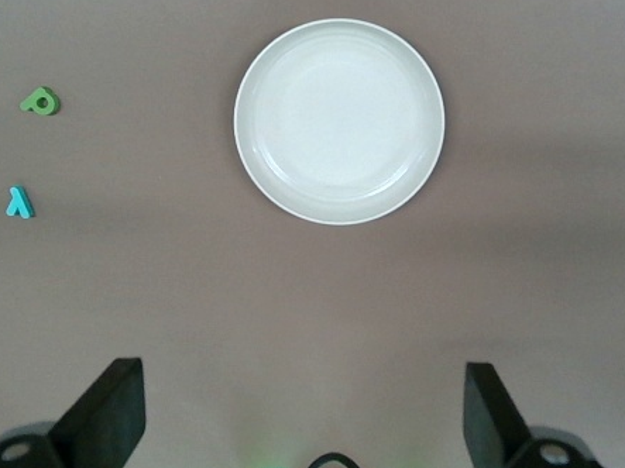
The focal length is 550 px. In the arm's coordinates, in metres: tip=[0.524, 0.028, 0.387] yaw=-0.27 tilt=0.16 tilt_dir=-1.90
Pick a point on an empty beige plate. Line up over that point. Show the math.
Empty beige plate: at (339, 121)
Where the gripper would land: (333, 129)
Gap right in the image: about 0.006 m
Gap up in the image: about 0.007 m
Image right, in the arm's axes = (cos(yaw), sin(yaw)) = (cos(-0.27), sin(-0.27)) = (0.964, -0.267)
Image up, in the arm's axes = (-sin(yaw), cos(yaw)) = (0.267, 0.964)
Move = gap right * image right + gap up * image up = 0.006 * (0.964, -0.267) + 0.007 * (0.267, 0.964) = (0.008, 0.005) m
Target = tip + move = (0.524, 0.028) + (0.008, 0.005) = (0.532, 0.033) m
Length of the move = sqrt(0.008^2 + 0.005^2) = 0.009 m
Lined up before moving (within 0.02 m)? 0.009 < 0.02, so yes
